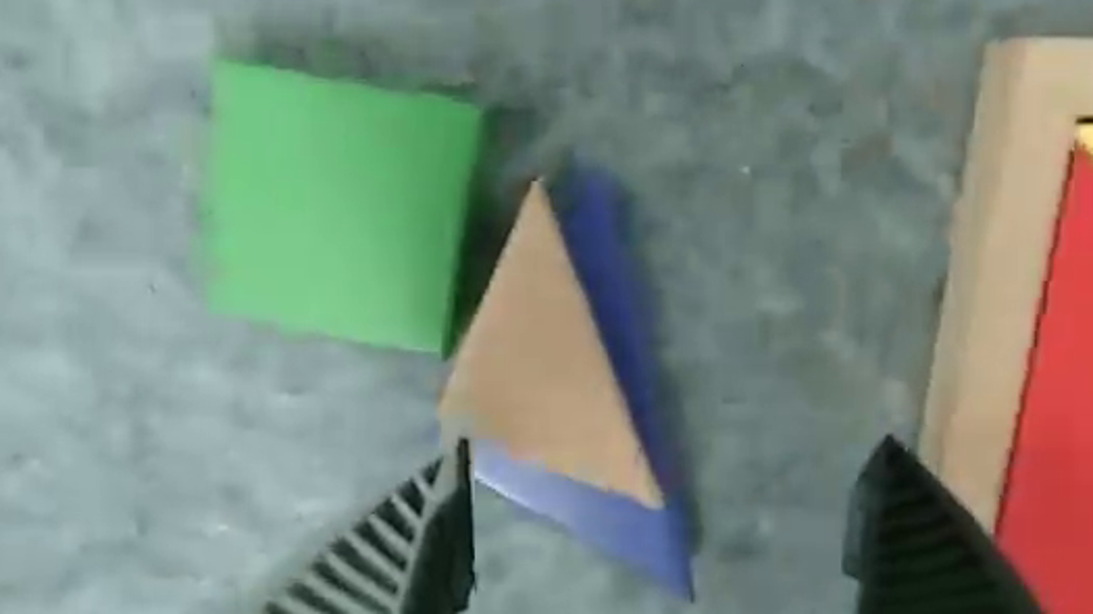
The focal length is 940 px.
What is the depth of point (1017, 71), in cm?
13.1
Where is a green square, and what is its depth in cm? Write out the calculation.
Position in the image: (336, 200)
Endpoints: (209, 188), (464, 228)
Apparent size = sqrt((464 - 209)**2 + (228 - 188)**2) = 258 px
True size ~ 3.6 cm
Depth = focal length * true size / apparent size = 940 * 3.6 / 258 = 13.1 cm
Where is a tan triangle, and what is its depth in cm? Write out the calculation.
Position in the image: (529, 388)
Endpoints: (441, 404), (600, 343)
Apparent size = sqrt((600 - 441)**2 + (404 - 343)**2) = 170 px
True size ~ 2.4 cm
Depth = focal length * true size / apparent size = 940 * 2.4 / 170 = 13.3 cm
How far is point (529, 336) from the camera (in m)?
0.132
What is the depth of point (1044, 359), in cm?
14.0
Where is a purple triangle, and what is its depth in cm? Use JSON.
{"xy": [631, 533], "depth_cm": 14.7}
